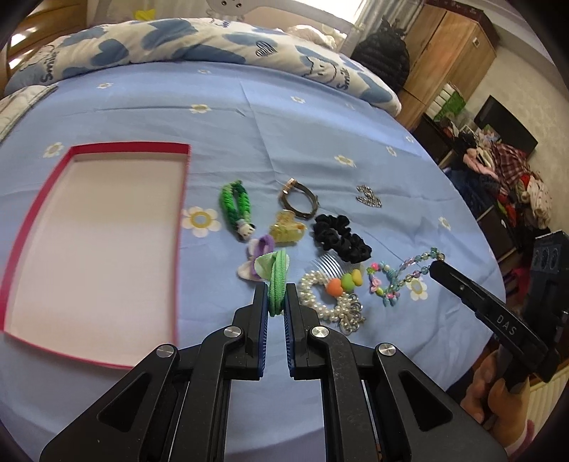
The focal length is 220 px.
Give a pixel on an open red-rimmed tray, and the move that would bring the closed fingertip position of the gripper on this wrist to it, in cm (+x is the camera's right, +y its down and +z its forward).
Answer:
[180, 227], offset (-10.2, -4.1, 9.2)

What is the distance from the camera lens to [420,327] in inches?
9.35

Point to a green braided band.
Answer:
[235,206]

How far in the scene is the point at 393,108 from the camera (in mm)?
1000

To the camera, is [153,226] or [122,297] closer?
[122,297]

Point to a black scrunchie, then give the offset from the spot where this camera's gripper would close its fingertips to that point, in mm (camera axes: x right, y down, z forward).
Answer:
(341, 238), offset (81, -29, 124)

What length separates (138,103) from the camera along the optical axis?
13.87 inches

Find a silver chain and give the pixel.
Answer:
(369, 196)

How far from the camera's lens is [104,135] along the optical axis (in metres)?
0.274

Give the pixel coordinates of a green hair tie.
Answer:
(278, 281)

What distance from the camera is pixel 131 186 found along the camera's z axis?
24.0 centimetres

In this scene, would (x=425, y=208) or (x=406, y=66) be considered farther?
(x=406, y=66)

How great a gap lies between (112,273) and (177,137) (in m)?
0.256

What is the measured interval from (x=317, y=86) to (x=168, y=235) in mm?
866

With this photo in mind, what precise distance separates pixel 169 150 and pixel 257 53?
2.192ft

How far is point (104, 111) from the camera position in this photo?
12.15 inches

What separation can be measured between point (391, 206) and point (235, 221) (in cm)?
33.2

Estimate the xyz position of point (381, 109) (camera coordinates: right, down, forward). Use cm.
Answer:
(58.9, -69.1, 96.9)

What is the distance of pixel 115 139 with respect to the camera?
0.911ft

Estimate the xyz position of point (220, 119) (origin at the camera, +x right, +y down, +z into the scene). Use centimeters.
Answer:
(-10.9, -23.2, 39.1)

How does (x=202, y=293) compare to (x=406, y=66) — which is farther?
(x=406, y=66)

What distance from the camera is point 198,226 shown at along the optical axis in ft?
0.788

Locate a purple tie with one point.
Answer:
(261,249)
